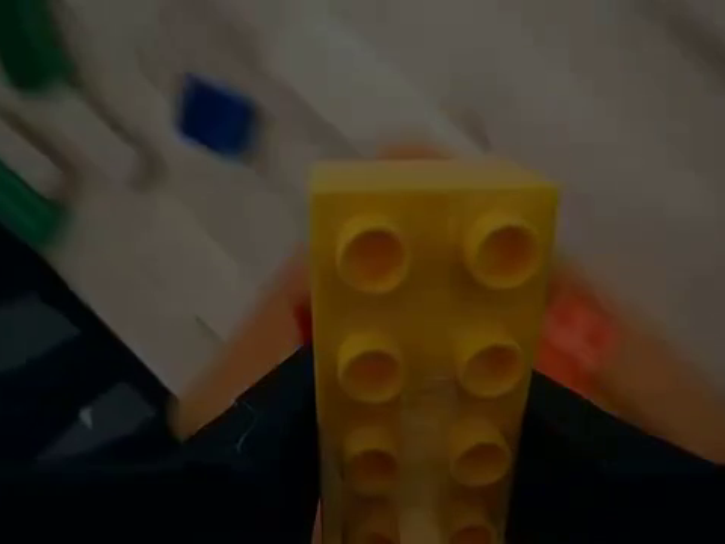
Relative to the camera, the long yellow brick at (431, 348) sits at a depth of 7.2 centimeters.
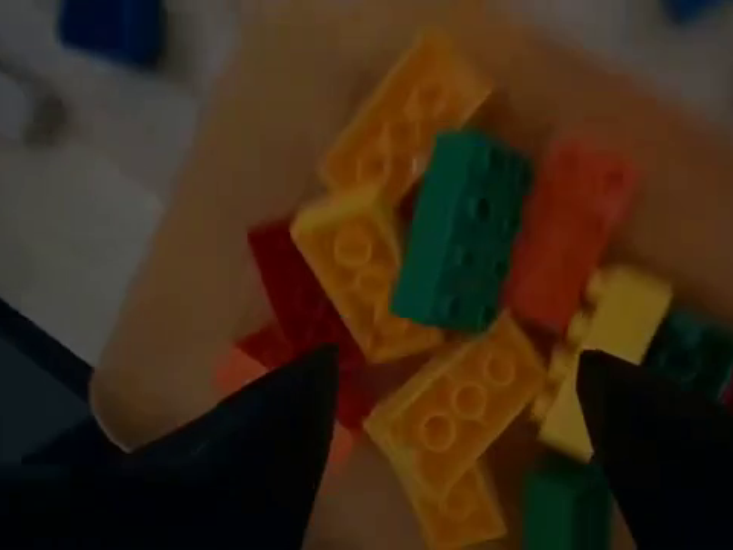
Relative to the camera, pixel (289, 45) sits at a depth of 21.1 centimeters.
